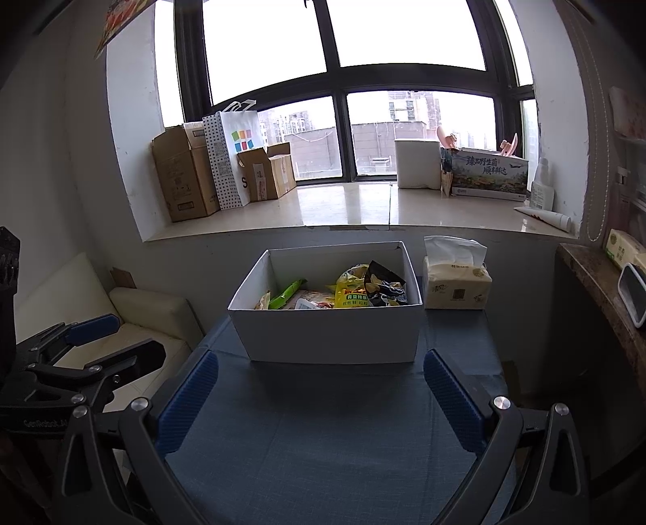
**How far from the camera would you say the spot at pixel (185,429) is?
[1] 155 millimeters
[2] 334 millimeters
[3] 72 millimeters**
[3] 72 millimeters

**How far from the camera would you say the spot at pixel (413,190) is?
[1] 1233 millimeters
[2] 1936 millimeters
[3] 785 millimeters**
[3] 785 millimeters

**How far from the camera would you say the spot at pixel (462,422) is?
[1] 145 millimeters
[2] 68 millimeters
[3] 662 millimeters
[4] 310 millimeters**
[2] 68 millimeters

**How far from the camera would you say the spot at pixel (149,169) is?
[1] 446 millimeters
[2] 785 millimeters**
[2] 785 millimeters

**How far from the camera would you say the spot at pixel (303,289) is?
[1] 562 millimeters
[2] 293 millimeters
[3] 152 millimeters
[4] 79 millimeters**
[1] 562 millimeters

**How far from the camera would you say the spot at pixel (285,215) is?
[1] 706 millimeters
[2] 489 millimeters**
[1] 706 millimeters

